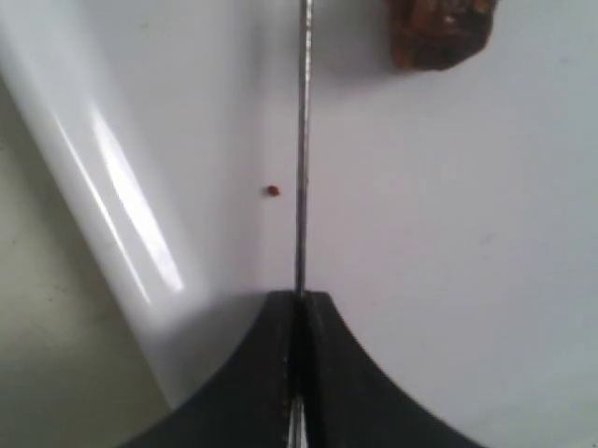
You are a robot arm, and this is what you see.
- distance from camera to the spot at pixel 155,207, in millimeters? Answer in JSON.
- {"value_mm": 113}
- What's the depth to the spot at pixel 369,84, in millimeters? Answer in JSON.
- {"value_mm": 114}
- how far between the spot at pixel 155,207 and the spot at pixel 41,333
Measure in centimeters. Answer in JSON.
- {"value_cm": 4.8}
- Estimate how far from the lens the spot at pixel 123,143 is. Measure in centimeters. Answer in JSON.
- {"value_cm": 10.9}
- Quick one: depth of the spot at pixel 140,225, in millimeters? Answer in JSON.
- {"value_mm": 112}
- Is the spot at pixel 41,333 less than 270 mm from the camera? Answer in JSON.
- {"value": true}
